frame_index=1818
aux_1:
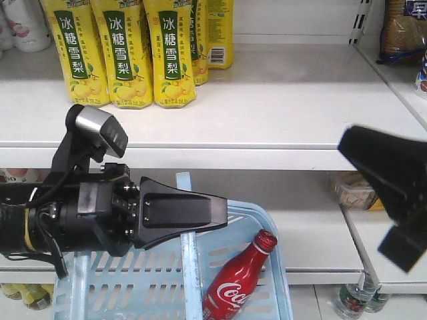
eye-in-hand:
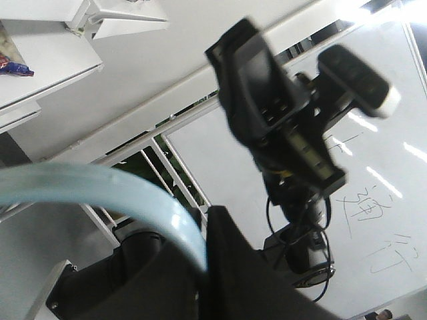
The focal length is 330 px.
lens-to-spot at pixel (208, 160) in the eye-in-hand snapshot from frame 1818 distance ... 1.22 metres.
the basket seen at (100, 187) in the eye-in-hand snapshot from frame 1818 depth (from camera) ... 0.08 metres.
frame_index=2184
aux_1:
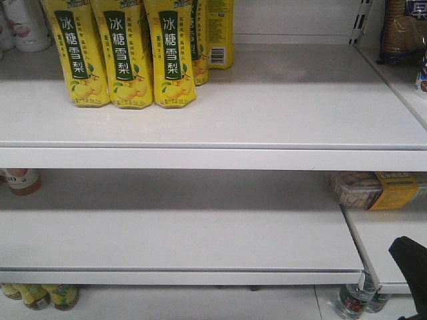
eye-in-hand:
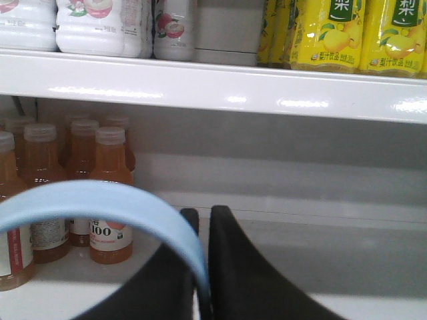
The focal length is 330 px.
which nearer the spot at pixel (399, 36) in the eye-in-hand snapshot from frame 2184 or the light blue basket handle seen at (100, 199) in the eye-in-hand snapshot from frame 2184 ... The light blue basket handle seen at (100, 199) in the eye-in-hand snapshot from frame 2184.
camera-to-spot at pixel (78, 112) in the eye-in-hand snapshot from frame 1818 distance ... 1.43 metres.
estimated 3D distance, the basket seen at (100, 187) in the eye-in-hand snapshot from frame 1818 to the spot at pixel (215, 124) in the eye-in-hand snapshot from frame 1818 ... 1.10 metres.
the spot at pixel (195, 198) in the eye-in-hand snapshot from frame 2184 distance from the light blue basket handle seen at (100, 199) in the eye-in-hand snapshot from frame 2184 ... 0.57 metres.
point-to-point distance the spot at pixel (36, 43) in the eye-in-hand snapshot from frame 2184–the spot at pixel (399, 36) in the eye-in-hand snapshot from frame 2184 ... 0.33 metres.
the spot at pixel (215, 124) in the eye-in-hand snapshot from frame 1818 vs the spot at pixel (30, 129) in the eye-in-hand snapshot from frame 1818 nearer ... The spot at pixel (215, 124) in the eye-in-hand snapshot from frame 1818.
